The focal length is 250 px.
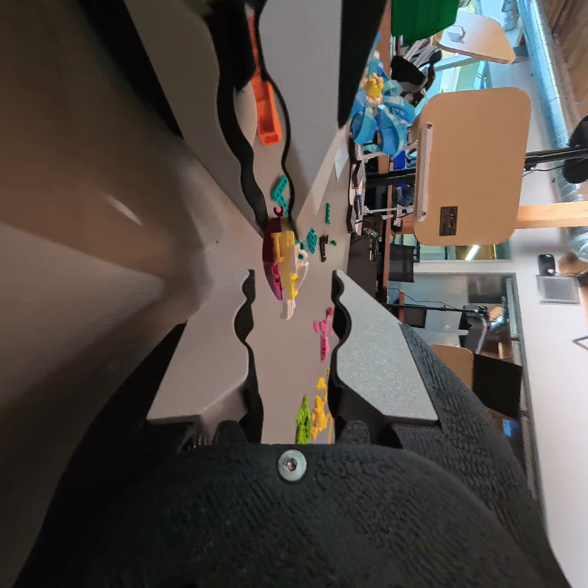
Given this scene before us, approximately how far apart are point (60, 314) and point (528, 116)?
85.9 centimetres

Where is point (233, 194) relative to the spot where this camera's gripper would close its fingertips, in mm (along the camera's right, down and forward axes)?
(-29, -35, -34)

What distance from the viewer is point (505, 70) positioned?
4616 mm

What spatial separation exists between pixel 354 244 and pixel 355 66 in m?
0.670

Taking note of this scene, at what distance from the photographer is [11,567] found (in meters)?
0.073

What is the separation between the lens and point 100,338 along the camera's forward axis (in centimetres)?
9.4

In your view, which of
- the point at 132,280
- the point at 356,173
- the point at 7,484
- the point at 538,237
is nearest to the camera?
the point at 7,484

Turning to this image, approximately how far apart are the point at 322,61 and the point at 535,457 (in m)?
4.362

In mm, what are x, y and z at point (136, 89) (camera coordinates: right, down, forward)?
(-65, -85, 102)

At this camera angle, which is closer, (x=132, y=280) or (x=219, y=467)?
(x=219, y=467)

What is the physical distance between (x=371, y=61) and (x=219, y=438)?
322 mm

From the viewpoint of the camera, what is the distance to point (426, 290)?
12.773ft

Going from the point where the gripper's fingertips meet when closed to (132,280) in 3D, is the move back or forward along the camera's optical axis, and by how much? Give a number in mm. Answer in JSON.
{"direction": "back", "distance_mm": 49}

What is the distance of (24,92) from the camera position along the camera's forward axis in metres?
0.072

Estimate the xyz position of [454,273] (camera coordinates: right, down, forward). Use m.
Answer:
(2.431, -0.314, 3.748)

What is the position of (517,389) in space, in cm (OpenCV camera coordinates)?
(113.1, 48.2, 124.9)

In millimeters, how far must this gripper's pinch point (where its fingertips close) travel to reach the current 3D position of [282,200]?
110

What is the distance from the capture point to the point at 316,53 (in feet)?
0.250

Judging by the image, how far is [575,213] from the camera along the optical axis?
2.329 meters

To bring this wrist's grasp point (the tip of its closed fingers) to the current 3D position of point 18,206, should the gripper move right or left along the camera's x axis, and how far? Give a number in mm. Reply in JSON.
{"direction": "left", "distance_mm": 79}

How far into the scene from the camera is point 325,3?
68 millimetres

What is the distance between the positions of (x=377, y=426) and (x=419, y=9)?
842mm

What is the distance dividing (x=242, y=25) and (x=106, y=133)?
6.7 centimetres

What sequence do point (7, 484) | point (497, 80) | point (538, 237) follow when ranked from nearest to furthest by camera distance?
1. point (7, 484)
2. point (538, 237)
3. point (497, 80)

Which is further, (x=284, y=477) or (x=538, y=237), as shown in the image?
(x=538, y=237)

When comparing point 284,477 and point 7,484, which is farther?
point 7,484

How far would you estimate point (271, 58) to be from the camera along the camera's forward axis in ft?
0.258
